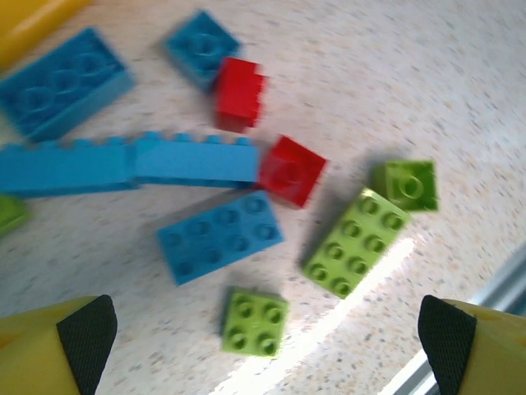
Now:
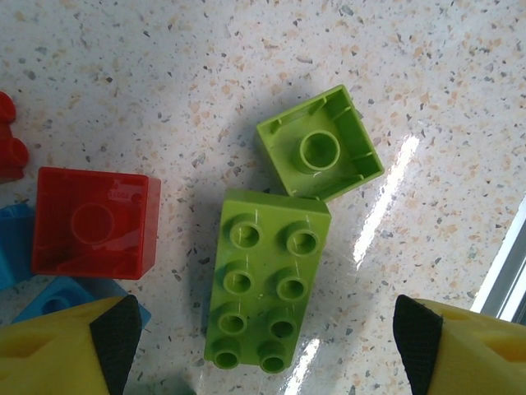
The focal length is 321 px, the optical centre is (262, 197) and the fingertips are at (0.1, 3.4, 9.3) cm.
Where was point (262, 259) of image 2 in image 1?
[369, 225]
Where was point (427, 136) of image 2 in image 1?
[459, 209]
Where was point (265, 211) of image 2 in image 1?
[383, 201]
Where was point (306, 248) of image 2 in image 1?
[395, 228]
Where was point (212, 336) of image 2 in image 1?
[320, 257]
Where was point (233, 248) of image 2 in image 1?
[360, 211]
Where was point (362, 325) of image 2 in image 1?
[388, 299]
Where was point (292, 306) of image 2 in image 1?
[372, 256]
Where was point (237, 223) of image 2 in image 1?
[369, 200]
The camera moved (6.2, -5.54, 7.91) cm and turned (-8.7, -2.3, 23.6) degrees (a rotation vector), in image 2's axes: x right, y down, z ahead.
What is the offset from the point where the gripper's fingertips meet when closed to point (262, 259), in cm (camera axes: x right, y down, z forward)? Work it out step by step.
Same point in image 1: (369, 225)
Lens distortion: small
With the camera's turn undone = (369, 225) rotated by (8.7, 2.3, -23.6) degrees = (376, 129)
Disparity in y = 129 - 259 = -130 px
Pixels from centre = 129 - 197 = -68 px
Depth = (focal length * move down - pixels from centre * move ahead) / disparity = (321 * (-5.54) - (-68) * 7.91) / (-130) = (-1778.34 - (-537.88)) / (-130) = -1240.46 / (-130) = 9.5 cm
Right of the camera = (x - centre x) * depth / focal length = (262 - 262) * 9.5 / 321 = 0.0 cm
Down from the camera = (y - centre y) * depth / focal length = (259 - 197) * 9.5 / 321 = 1.8 cm
From the fingertips = (right, down, depth) - fingertips = (0.0, 1.8, 9.5) - (0.1, 3.4, 9.3) = (-0.1, -1.6, 0.2) cm
Would the fingertips close on that exact spot? maybe
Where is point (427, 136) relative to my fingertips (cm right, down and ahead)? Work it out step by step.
Same point in image 1: (459, 209)
Lens distortion: small
With the camera's turn undone = (459, 209) rotated by (8.7, 2.3, -23.6) degrees = (460, 74)
Disparity in y = 74 - 136 = -62 px
Pixels from centre = 74 - 197 = -123 px
Depth = (focal length * move down - pixels from centre * move ahead) / disparity = (321 * (-5.54) - (-123) * 7.91) / (-62) = (-1778.34 - (-972.93)) / (-62) = -805.41 / (-62) = 13.0 cm
Right of the camera = (x - centre x) * depth / focal length = (427 - 262) * 13.0 / 321 = 6.7 cm
Down from the camera = (y - centre y) * depth / focal length = (136 - 197) * 13.0 / 321 = -2.5 cm
From the fingertips = (right, down, depth) - fingertips = (6.7, -2.5, 13.0) - (0.1, 3.4, 9.3) = (6.6, -5.9, 3.7) cm
Would the fingertips close on that exact spot? no
